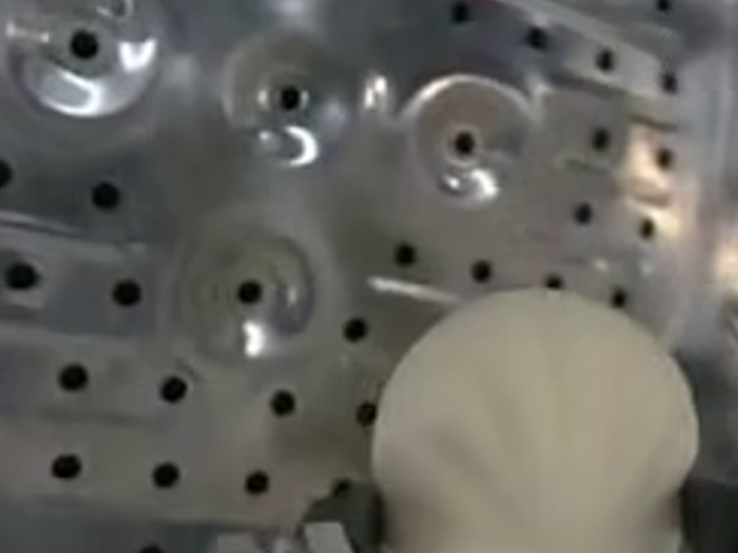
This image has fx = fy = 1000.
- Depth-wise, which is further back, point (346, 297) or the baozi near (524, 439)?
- point (346, 297)
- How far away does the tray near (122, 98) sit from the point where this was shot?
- approx. 24.4 cm
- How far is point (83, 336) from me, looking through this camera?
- approx. 24.9 cm
